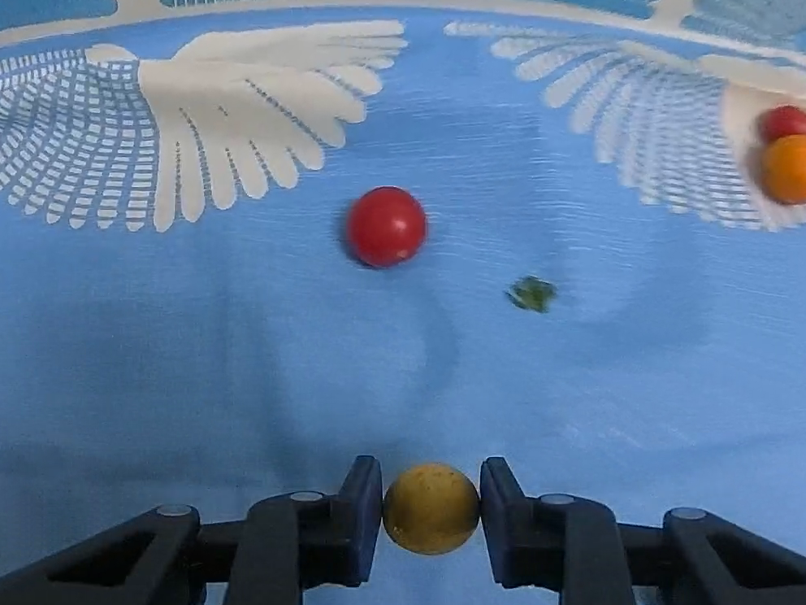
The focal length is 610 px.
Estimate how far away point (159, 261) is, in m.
0.23
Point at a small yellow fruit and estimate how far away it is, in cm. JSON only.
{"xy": [432, 508], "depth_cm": 13.2}
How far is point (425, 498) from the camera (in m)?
0.13
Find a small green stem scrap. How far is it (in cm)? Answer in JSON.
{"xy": [532, 295], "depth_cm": 24.1}
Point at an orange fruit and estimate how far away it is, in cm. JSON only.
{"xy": [796, 169], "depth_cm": 26.6}
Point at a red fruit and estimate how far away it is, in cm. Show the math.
Position in the image: (387, 226)
Edge pixels: (347, 246), (422, 208)
Size in pixels = sqrt((422 - 347)^2 + (246 - 208)^2) = 84 px
Physical size: about 3.2 cm
Depth = focal length * physical size / size in pixels = 610 * 3.2 / 84 = 23.2 cm
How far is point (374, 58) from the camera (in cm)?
26.1
